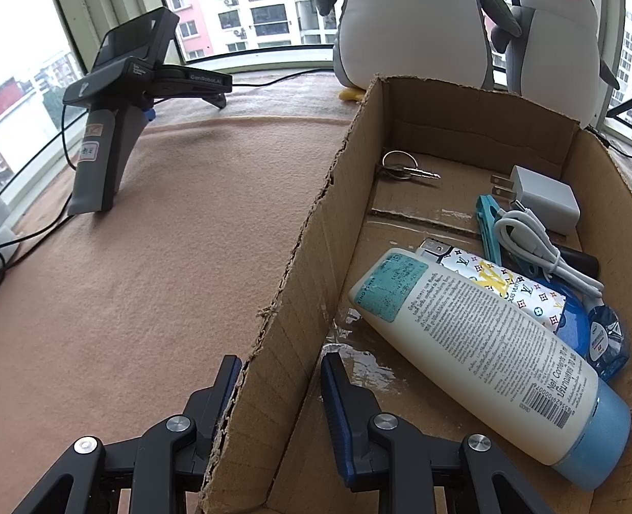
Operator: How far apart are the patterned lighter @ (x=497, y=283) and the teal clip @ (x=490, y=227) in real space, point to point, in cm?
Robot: Roughly 4.2 cm.
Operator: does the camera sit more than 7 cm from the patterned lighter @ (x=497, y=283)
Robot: Yes.
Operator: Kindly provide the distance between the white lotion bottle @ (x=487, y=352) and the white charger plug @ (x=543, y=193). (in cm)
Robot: Roughly 12.2 cm.
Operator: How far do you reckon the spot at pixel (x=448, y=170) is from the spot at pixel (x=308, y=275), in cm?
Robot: Roughly 16.4 cm.
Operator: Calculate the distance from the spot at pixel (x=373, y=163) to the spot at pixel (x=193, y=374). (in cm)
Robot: Roughly 15.9 cm.
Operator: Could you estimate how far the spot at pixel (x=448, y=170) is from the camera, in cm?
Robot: Roughly 21.0 cm.
